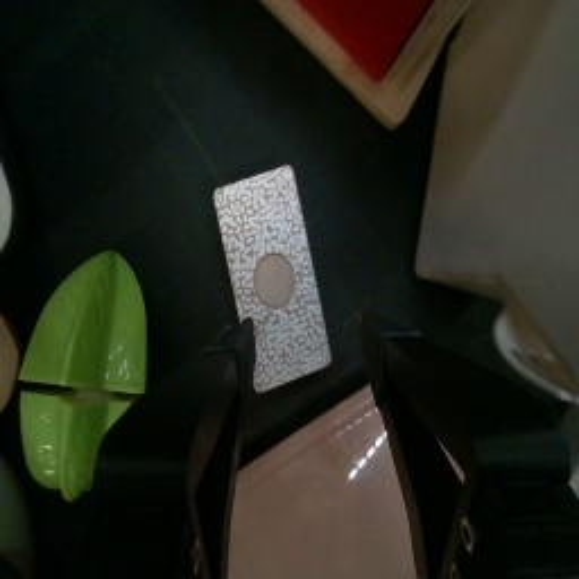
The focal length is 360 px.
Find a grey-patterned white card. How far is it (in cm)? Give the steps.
Position in the image: (272, 283)
Endpoints: (233, 288), (310, 271)
Apparent span = sqrt((310 - 233)**2 + (288 - 271)**2) = 79 px
Actual span ~ 3.4 cm
Depth = focal length * actual span / apparent span = 360 * 3.4 / 79 = 15.5 cm
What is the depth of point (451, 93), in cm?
17.4
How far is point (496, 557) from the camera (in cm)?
6.5
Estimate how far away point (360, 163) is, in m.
0.18
